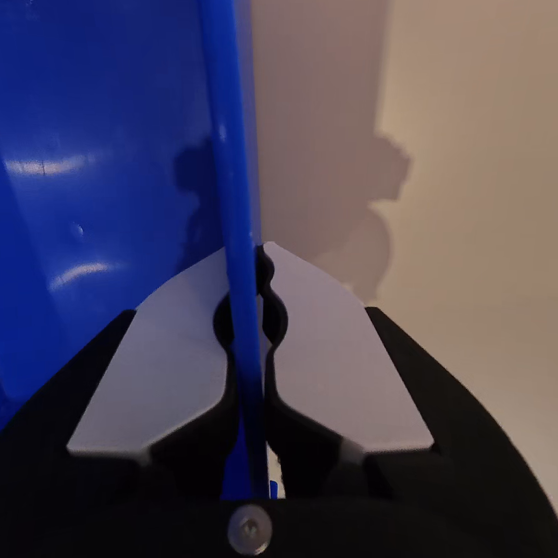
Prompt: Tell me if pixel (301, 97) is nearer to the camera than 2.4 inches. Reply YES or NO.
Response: NO

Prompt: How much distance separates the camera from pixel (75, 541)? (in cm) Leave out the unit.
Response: 4.8

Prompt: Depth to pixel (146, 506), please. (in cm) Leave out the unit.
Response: 5.3

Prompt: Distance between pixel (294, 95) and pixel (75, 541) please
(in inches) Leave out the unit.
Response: 5.7

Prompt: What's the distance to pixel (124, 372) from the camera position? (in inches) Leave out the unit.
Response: 3.0

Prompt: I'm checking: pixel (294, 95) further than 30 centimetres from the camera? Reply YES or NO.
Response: NO

